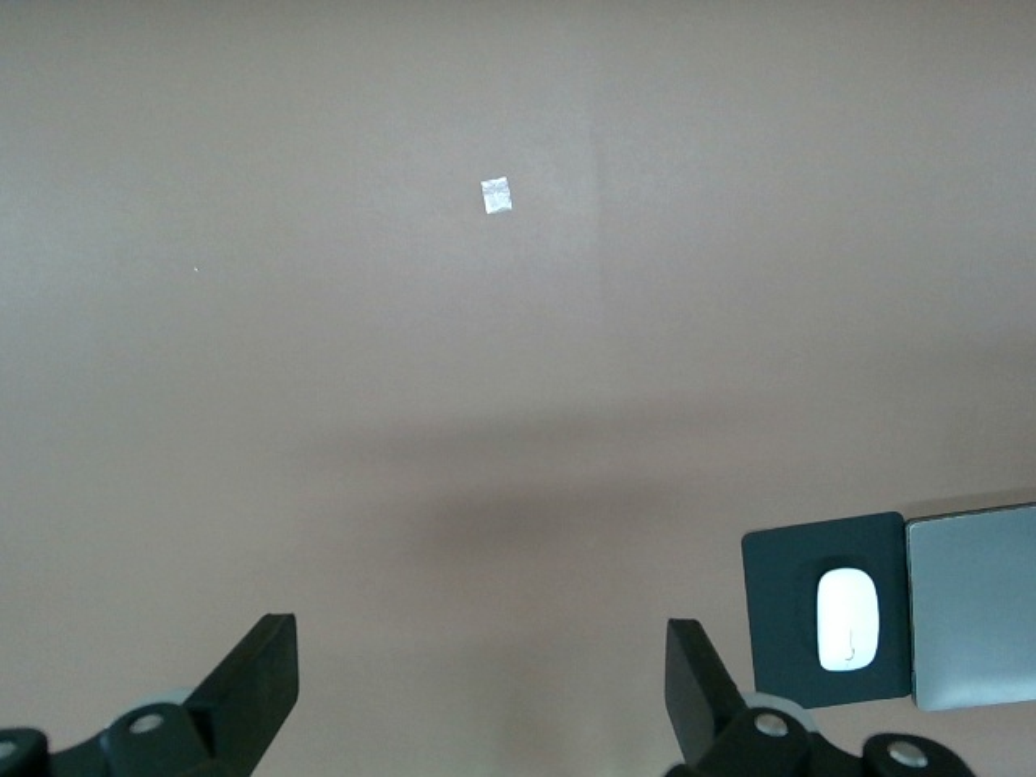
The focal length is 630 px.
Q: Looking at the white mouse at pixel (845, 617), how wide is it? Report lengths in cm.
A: 6.1 cm
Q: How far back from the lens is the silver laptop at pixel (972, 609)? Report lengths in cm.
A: 63.2 cm
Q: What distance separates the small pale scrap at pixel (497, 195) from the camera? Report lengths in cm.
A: 57.7 cm
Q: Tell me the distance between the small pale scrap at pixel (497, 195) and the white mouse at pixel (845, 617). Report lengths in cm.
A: 53.9 cm
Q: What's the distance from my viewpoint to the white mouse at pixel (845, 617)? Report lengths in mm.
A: 627 mm
